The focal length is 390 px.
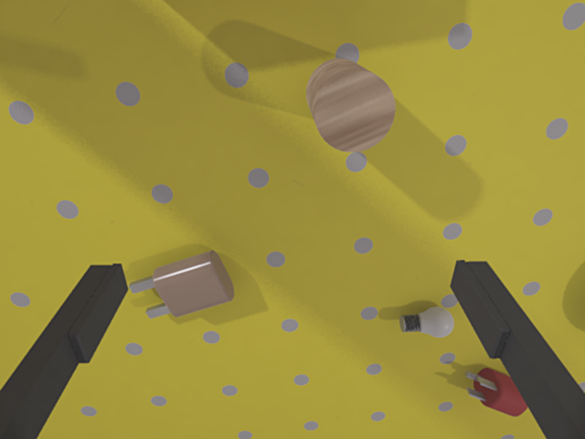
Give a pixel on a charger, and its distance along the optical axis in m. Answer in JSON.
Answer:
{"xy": [188, 285], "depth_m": 0.238}

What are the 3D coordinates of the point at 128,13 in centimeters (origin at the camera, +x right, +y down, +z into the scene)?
(-7.8, -9.8, 18.6)

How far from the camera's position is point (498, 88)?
0.210 m

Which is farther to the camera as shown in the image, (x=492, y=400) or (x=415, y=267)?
(x=492, y=400)

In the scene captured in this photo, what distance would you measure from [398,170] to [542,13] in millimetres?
102

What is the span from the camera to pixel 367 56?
0.200m

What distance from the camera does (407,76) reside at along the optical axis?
205 mm

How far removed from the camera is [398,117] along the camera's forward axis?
0.215 meters

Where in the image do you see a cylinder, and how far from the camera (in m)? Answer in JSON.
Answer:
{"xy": [349, 105], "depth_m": 0.163}

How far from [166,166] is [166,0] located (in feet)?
0.272

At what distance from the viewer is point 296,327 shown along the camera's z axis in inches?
11.11

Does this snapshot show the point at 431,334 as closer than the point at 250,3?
No

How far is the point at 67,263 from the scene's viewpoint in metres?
0.249

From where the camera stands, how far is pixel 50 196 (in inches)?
8.95

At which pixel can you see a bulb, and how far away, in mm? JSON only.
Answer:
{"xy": [429, 322], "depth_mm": 265}

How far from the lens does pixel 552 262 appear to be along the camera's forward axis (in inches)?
10.46

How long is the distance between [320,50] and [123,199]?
0.138m

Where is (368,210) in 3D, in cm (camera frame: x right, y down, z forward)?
(4.7, -0.5, 24.1)

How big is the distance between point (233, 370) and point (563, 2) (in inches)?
11.94

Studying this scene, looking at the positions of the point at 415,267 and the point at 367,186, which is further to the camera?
the point at 415,267
